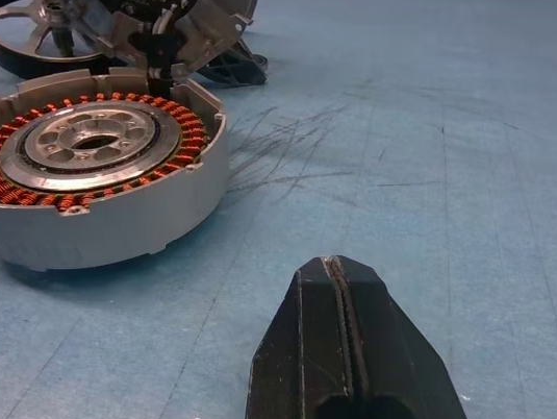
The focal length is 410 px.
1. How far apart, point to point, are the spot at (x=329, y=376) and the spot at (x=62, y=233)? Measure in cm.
about 9 cm
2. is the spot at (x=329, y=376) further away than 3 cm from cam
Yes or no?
yes
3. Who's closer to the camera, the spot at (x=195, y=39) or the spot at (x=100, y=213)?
the spot at (x=100, y=213)
